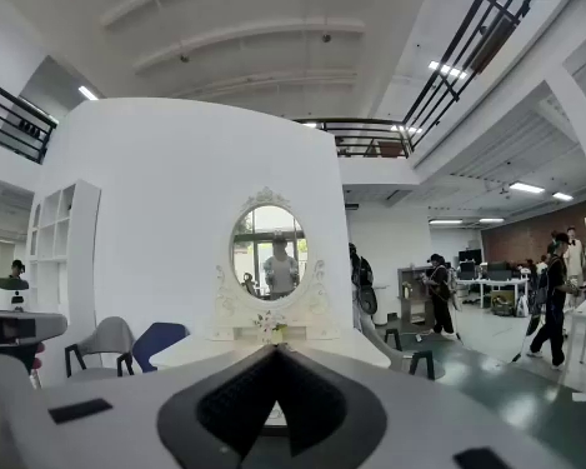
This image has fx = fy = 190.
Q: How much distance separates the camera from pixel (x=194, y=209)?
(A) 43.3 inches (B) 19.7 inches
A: (A)
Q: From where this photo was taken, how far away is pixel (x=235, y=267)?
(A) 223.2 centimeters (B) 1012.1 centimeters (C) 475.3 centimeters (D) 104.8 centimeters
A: (D)
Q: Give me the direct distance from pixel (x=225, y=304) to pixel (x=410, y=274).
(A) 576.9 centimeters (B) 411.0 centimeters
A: (B)
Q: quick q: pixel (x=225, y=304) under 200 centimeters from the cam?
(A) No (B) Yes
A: (B)
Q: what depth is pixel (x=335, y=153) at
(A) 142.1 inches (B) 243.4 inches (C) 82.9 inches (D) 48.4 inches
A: (D)
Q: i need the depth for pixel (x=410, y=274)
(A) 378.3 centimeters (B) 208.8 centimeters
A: (A)
